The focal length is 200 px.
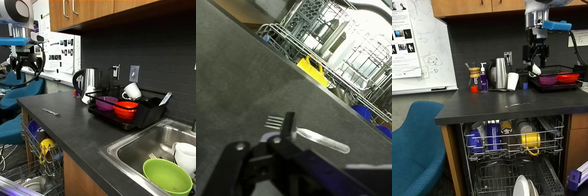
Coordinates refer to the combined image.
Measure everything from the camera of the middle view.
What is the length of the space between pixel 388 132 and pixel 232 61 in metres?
0.416

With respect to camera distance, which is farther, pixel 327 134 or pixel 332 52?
pixel 332 52

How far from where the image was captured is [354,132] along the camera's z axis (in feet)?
1.184

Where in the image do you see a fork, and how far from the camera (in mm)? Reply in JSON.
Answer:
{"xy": [322, 138], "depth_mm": 369}

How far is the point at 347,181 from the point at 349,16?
0.898m

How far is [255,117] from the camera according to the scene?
1.224ft

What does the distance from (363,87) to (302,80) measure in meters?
0.696

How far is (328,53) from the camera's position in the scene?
0.929 metres

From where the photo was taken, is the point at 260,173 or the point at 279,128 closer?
the point at 260,173

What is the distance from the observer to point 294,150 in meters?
0.104

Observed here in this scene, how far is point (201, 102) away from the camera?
0.376 meters

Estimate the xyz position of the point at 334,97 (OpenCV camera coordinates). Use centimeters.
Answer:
(7.2, -0.1, 35.0)

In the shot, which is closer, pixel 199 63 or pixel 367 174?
pixel 367 174

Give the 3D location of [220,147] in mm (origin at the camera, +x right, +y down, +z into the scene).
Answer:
(-140, 95, 400)

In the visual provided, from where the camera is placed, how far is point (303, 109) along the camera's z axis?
35.9 centimetres

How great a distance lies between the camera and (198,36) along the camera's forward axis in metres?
0.339

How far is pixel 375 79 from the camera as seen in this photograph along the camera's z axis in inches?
37.14

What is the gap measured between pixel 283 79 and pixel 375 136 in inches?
7.87
